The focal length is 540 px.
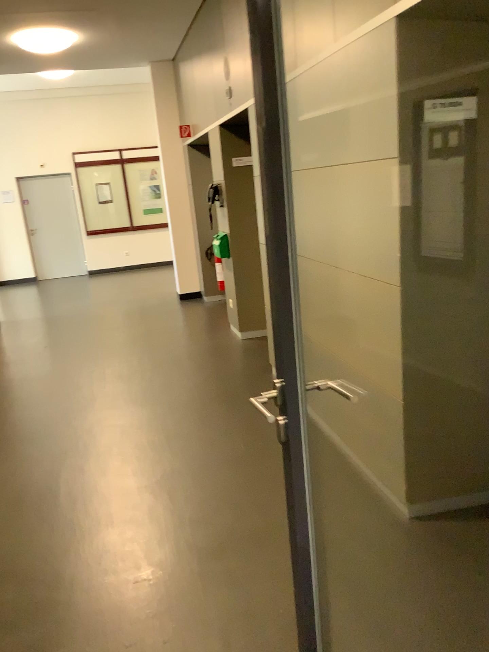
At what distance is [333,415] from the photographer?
320 cm

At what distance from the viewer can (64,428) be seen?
150 inches

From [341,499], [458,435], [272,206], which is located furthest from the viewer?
[341,499]

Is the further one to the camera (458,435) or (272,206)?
(458,435)

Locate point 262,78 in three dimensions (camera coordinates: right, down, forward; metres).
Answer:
(0.04, -0.51, 1.14)

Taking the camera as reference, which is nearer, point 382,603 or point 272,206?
point 272,206

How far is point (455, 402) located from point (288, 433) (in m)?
1.33

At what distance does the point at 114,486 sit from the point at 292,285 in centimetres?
214

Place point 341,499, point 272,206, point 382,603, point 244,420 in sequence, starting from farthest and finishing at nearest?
point 244,420 → point 341,499 → point 382,603 → point 272,206

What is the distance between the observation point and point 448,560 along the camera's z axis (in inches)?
87.0

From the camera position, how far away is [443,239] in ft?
7.27

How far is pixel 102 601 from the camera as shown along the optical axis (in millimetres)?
2148

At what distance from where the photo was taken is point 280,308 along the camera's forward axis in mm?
1283

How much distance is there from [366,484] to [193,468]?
38.4 inches

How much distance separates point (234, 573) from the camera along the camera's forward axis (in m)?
2.24

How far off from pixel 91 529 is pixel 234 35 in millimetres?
3622

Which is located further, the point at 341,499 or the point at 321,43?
the point at 341,499

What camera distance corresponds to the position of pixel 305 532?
1442 millimetres

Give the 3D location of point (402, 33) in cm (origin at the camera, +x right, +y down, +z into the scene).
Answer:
(59, -107, 202)

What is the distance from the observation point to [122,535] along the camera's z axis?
255 centimetres

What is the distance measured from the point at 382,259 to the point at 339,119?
2.21 ft

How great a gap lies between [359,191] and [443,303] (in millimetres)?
620

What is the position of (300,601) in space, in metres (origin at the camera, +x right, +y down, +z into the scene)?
(0.16, 0.78, 1.49)
